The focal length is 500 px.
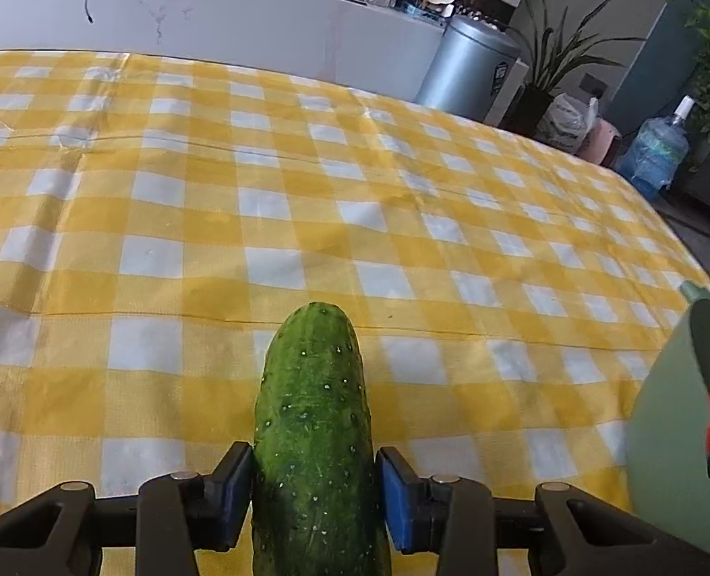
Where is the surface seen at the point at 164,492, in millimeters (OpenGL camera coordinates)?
(-38, -41, -91)

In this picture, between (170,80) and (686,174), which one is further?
(686,174)

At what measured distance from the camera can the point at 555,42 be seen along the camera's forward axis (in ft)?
5.952

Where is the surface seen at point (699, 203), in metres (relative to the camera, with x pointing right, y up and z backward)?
(2.082, 0.562, -2.500)

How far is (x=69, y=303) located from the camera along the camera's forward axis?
0.628 ft

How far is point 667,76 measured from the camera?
6.882ft

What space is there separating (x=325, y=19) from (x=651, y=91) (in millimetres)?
1795

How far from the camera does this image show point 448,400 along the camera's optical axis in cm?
22.8

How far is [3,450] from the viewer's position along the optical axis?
0.137 metres

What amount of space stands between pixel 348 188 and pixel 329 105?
0.138 metres

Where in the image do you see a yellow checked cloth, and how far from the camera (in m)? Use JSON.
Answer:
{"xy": [47, 238], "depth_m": 0.212}

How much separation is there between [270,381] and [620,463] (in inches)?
8.09

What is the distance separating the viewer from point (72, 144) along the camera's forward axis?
0.273 meters

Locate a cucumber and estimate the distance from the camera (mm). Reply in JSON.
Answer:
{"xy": [317, 453], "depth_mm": 130}

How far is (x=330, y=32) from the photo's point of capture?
1.488 metres

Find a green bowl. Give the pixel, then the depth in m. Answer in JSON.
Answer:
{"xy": [675, 460], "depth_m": 0.183}

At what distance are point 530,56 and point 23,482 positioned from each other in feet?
7.258

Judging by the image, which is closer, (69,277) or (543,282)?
(69,277)

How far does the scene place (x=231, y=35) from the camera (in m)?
1.408

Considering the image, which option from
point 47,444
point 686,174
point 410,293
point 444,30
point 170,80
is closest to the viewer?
point 47,444
